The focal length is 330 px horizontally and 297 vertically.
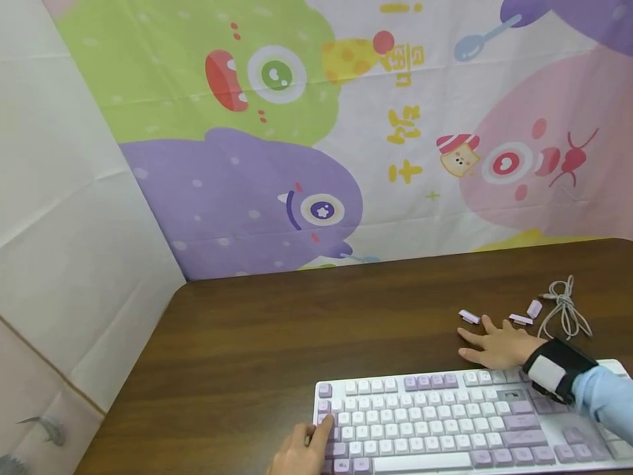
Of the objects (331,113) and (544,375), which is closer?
(544,375)

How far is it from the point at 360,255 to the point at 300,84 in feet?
1.254

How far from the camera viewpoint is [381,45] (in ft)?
1.476

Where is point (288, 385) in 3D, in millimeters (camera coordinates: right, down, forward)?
(-42, 253, 520)

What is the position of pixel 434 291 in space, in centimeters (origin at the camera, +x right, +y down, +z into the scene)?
(22.2, 11.4, 60.5)

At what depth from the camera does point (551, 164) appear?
54.6 cm

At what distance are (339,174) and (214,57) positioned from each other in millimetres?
256

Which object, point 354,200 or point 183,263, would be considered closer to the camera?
point 354,200

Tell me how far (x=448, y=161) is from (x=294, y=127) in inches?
10.54

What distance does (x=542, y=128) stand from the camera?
0.508 metres

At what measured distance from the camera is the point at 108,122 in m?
0.549

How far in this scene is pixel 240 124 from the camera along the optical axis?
53.0 cm

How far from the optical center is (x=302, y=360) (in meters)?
0.550

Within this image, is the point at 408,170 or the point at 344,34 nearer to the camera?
the point at 344,34

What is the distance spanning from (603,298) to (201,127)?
758 millimetres

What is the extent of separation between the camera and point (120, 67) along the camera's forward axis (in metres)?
0.494

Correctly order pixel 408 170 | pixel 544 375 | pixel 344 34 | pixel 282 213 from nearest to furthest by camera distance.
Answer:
pixel 544 375, pixel 344 34, pixel 408 170, pixel 282 213

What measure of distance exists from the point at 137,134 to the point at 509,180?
0.638 m

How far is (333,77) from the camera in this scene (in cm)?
47.7

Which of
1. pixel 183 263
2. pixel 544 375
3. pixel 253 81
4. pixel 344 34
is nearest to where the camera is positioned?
pixel 544 375

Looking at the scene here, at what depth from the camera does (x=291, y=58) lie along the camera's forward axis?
0.466m

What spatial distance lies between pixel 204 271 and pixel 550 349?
658 mm

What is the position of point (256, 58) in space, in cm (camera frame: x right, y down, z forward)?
(-8.0, -27.1, 46.8)
